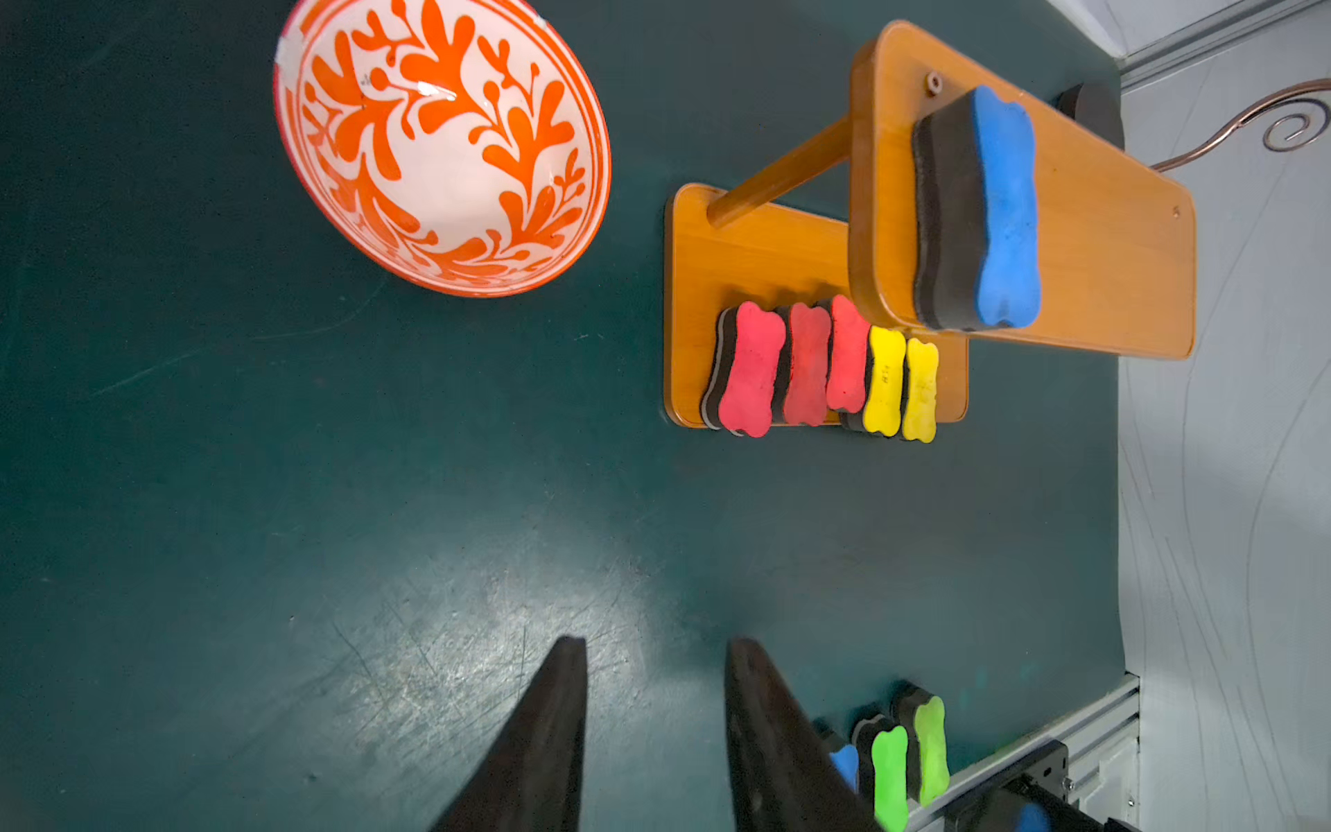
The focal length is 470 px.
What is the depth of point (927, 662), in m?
0.390
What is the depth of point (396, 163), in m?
0.197
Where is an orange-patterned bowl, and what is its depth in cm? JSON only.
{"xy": [441, 119], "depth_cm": 20.5}
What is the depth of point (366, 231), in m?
0.168
